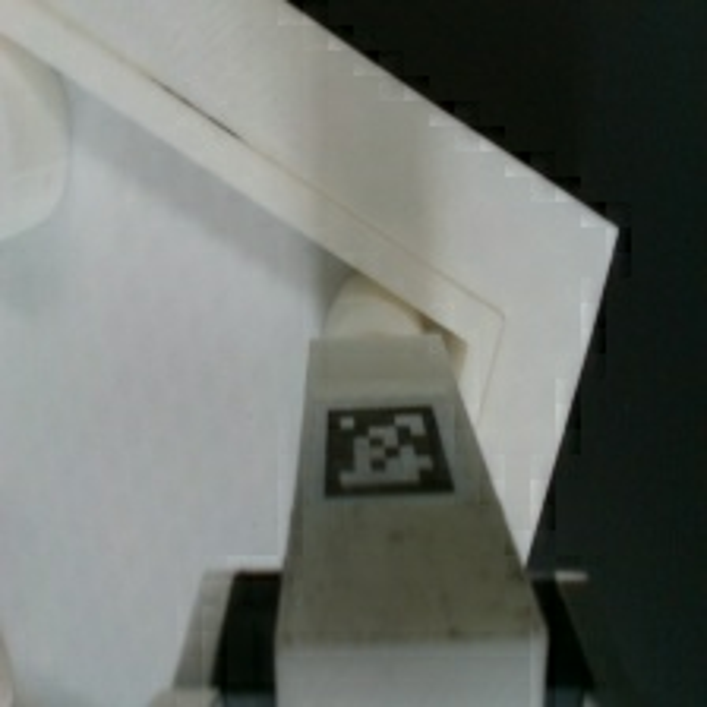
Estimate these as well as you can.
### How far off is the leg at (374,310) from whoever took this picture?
It's about 132 mm away.

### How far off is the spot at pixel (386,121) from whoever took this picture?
It's about 120 mm away.

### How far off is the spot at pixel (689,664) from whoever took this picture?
It's about 168 mm away.

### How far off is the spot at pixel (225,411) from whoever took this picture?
It's about 163 mm away.

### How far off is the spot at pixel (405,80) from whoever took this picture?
It's about 145 mm away.

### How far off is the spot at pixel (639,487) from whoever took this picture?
It's about 159 mm away.

